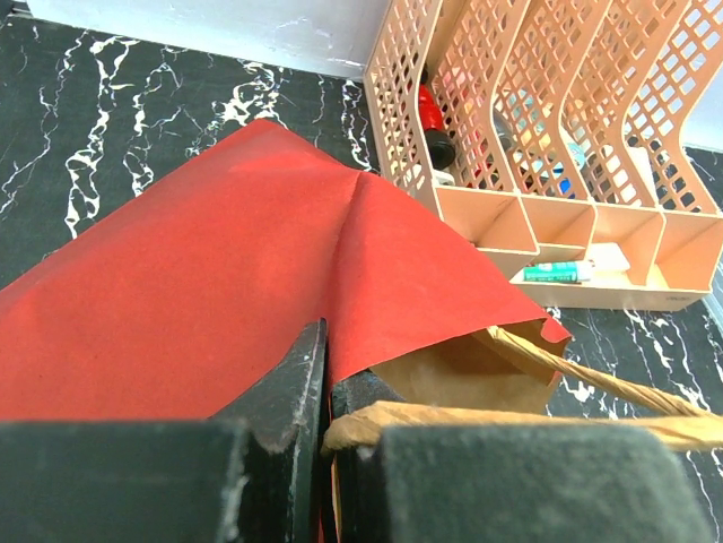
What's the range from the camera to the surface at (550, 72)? I'd estimate 54 cm.
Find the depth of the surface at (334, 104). Depth: 57 cm.
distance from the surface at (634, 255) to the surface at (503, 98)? Roughly 24 cm in a straight line.
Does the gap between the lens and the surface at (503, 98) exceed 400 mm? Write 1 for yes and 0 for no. 1
